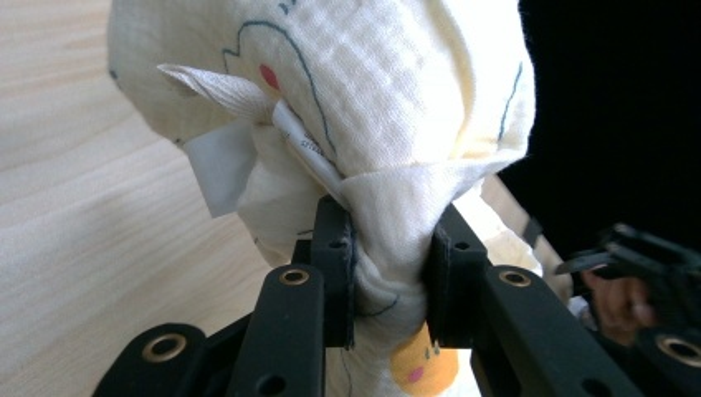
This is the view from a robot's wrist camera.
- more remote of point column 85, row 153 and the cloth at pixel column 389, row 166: Point column 85, row 153.
